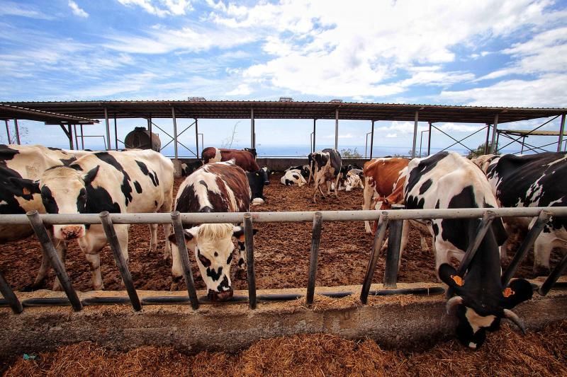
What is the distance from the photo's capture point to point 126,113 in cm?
1612

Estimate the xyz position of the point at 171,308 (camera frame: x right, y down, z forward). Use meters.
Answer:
(-1.00, 1.08, 2.33)

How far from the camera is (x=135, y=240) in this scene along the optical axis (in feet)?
16.8

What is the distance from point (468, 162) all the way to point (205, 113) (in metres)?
15.7

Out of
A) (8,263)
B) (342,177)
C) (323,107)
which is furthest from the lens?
(323,107)

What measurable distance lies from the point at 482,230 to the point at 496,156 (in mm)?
5847

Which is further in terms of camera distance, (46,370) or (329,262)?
(329,262)

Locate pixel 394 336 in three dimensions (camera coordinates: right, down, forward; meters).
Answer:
(1.03, 1.38, 2.42)

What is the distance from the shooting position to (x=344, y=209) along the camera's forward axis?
313 inches

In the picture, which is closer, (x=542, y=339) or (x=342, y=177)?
(x=542, y=339)

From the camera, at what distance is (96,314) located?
2.28 metres

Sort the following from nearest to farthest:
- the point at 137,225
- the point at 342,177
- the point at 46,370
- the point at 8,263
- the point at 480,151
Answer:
the point at 46,370 → the point at 8,263 → the point at 137,225 → the point at 342,177 → the point at 480,151

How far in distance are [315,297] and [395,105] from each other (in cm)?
1355

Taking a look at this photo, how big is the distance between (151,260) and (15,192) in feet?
6.37

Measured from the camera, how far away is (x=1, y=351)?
2.25 meters

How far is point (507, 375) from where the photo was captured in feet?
6.81

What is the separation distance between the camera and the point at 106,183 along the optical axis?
329 cm

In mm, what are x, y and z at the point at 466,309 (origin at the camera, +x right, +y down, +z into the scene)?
(1420, 939, 2018)

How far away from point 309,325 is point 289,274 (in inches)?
54.9

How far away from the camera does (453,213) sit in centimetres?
214

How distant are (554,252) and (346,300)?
4743 millimetres

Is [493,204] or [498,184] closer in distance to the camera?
[493,204]

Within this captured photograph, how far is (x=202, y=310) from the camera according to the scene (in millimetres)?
2324
